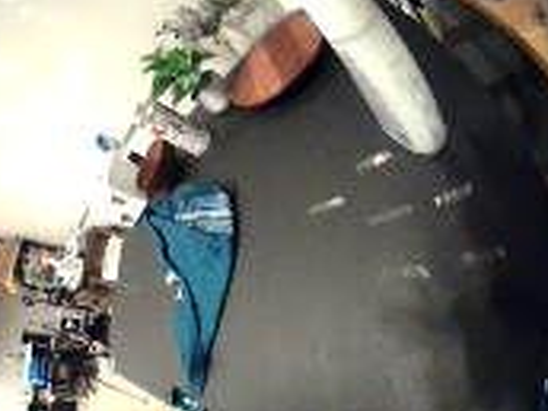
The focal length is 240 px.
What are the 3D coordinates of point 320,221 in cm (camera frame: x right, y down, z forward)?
(6.1, 2.0, 32.2)

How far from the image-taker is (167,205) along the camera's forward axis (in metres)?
0.508

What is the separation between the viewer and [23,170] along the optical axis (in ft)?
3.050

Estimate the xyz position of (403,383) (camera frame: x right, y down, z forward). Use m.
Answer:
(0.135, 0.156, 0.183)

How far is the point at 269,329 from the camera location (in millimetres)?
304

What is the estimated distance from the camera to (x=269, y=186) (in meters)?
0.413

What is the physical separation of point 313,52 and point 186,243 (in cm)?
42.3

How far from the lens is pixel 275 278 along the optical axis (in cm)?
33.3

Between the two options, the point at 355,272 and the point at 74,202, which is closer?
the point at 355,272

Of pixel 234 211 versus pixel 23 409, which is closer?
pixel 234 211

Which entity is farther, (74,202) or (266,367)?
(74,202)

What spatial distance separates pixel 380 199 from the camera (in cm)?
27.9

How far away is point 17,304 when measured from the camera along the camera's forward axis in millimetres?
2791

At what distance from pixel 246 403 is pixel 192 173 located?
0.543 metres

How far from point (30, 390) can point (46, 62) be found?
5.915 m

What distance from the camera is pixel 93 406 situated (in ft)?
7.056

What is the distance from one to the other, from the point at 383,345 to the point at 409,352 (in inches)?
1.06

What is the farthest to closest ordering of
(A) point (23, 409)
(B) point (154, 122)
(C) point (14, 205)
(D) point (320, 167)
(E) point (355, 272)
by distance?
(A) point (23, 409) > (C) point (14, 205) > (B) point (154, 122) > (D) point (320, 167) > (E) point (355, 272)

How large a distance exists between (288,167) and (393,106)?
0.675 feet

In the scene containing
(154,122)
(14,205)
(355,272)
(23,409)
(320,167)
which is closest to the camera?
(355,272)

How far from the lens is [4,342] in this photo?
224.3cm

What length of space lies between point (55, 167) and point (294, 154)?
136.8 cm

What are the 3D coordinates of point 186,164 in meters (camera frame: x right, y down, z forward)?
(-0.251, -0.129, 0.682)
